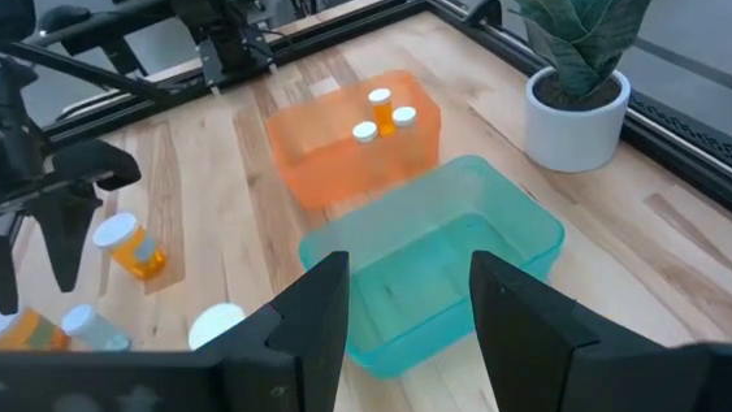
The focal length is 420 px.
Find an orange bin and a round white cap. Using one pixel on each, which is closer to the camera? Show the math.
Orange bin: at (332, 167), depth ≈ 45.5 cm
Round white cap: at (222, 316), depth ≈ 32.5 cm
Compare the depths: 32.5 < 45.5
Closer: round white cap
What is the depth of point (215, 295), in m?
0.427
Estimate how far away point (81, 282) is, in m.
0.481
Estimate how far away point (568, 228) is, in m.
0.392
